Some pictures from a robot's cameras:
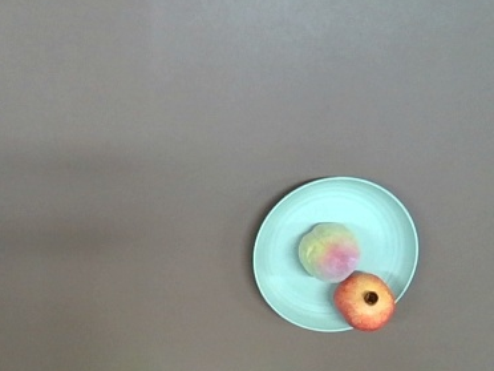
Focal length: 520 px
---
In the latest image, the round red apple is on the right.
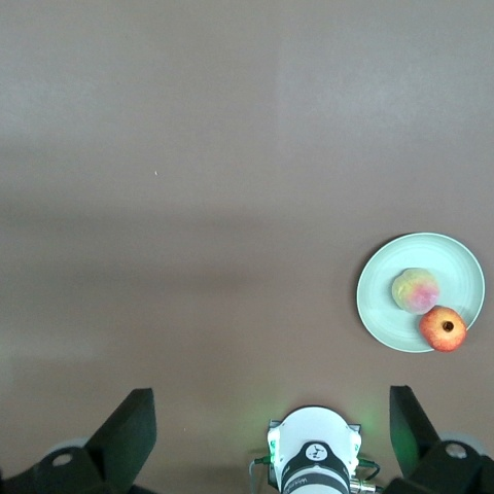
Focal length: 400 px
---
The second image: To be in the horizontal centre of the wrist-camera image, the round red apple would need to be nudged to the left.
